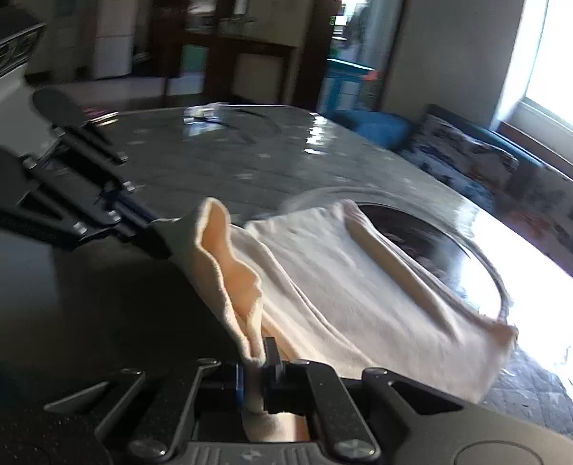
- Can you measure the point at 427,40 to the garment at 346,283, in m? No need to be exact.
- 2.24 metres
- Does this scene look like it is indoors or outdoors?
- Indoors
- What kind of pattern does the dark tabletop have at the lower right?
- Streaky, like wood grain
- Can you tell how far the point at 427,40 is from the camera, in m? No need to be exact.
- 1.92 metres
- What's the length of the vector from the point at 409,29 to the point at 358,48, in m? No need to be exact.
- 2.16 metres
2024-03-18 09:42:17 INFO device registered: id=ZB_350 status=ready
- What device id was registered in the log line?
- ZB_350
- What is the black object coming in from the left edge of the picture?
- A robot gripper
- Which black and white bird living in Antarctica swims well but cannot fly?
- A penguin
